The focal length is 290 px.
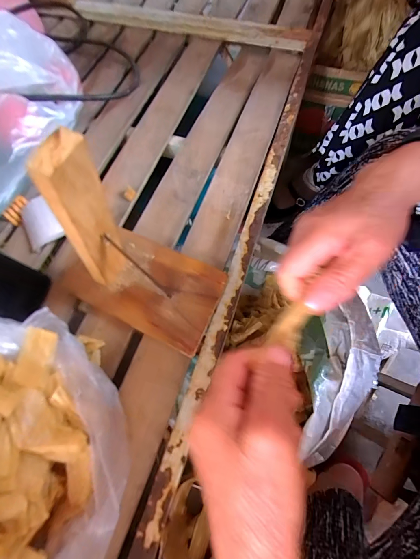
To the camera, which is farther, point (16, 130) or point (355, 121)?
point (355, 121)

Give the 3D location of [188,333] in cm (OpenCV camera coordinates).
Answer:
(-2.3, 5.7, 30.5)

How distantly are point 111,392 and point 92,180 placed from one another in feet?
0.639

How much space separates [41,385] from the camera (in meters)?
0.248

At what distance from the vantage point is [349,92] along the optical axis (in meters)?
0.653

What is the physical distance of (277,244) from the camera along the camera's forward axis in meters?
0.472

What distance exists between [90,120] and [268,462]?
0.542 meters

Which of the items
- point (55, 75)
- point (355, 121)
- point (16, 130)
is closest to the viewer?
point (16, 130)

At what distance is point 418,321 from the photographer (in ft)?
1.209

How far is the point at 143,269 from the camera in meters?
0.339

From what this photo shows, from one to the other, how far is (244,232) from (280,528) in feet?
0.965

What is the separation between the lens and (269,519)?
0.431 ft

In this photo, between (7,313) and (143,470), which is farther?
(7,313)

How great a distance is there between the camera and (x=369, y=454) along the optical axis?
1.803 feet

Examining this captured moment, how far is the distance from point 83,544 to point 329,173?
0.702 m

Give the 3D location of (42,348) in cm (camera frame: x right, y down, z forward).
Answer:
(-15.2, 6.3, 26.1)

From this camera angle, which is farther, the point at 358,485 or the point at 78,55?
the point at 78,55

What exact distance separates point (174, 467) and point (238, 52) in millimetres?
699

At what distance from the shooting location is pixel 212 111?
47.2 centimetres

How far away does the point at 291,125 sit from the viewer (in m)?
0.445

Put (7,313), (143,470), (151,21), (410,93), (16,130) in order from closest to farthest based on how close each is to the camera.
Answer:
(143,470) < (7,313) < (16,130) < (410,93) < (151,21)

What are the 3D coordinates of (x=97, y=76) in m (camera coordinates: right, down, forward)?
(-0.215, -0.388, 0.547)

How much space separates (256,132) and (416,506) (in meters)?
0.512
